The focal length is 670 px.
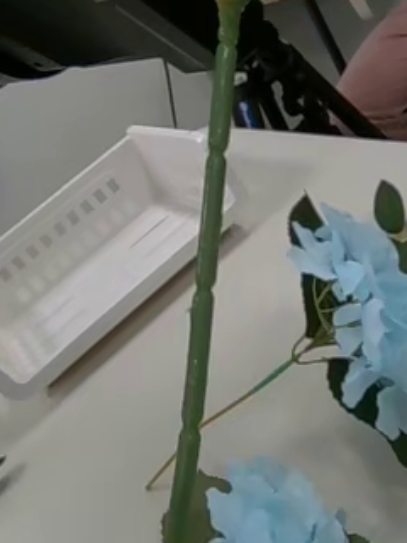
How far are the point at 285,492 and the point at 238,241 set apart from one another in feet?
1.480

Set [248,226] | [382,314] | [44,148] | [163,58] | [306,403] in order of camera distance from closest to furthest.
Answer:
[163,58] < [382,314] < [306,403] < [248,226] < [44,148]

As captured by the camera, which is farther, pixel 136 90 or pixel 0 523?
pixel 136 90

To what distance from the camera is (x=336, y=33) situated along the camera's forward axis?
201.5 cm

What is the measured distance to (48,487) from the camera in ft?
2.064

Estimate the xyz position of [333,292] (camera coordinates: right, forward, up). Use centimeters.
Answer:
(8.5, 43.2, -1.4)

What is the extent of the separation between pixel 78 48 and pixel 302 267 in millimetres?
209

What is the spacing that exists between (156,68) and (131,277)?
1.900 meters

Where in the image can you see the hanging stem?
(199,367)

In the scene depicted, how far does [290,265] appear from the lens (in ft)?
2.263

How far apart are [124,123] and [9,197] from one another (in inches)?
20.46

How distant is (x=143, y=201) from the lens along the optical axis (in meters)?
1.011

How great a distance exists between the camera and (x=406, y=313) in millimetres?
401

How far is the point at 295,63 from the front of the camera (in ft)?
3.721

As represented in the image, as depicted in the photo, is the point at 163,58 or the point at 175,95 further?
the point at 175,95

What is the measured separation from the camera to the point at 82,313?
2.850ft

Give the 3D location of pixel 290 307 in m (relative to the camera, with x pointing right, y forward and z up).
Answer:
(0.084, 0.633, -0.035)

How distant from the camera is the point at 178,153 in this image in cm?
87.0
